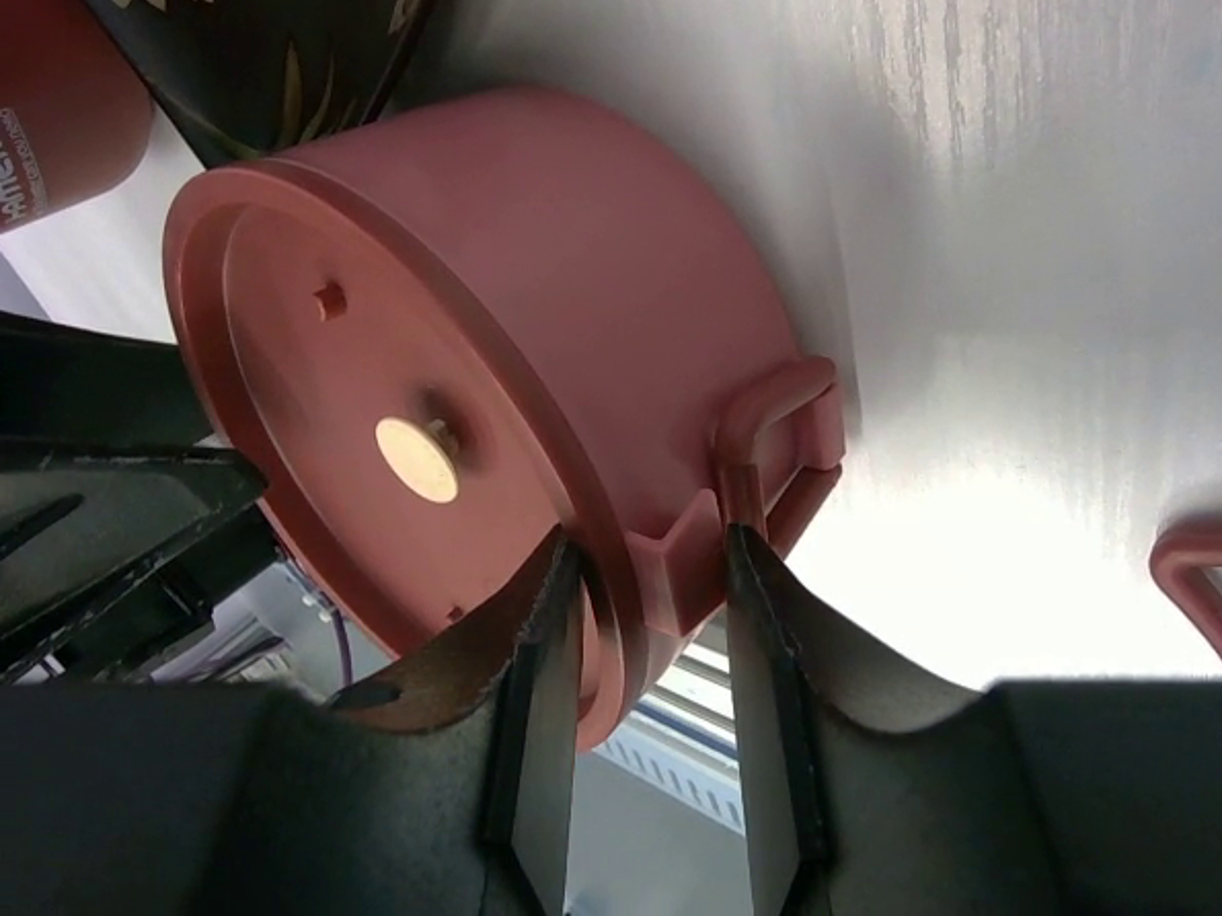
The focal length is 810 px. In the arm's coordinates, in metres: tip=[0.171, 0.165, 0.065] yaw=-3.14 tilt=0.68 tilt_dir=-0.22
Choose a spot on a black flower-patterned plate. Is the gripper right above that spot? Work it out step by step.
Black flower-patterned plate: at (268, 37)
Going straight down, the gripper lands at: (809, 387)
Offset right in the picture ≈ -0.167 m
Offset up in the picture ≈ 0.050 m
Picture right, in the arm's axes = (cos(yaw), sin(yaw)) = (cos(-3.14), sin(-3.14)) = (-1.000, -0.002)
Picture up, in the arm's axes = (-sin(yaw), cos(yaw)) = (0.002, -1.000)
Move = offset right * picture right + offset up * picture up = -0.167 * (-1.000, -0.002) + 0.050 * (0.002, -1.000) = (0.167, -0.050) m
New position = tip + move = (0.171, 0.165) + (0.167, -0.050) = (0.338, 0.115) m
Length of the move = sqrt(0.167^2 + (-0.050)^2) = 0.174 m
Lined up (within 0.02 m)? 0.174 >= 0.02, so no
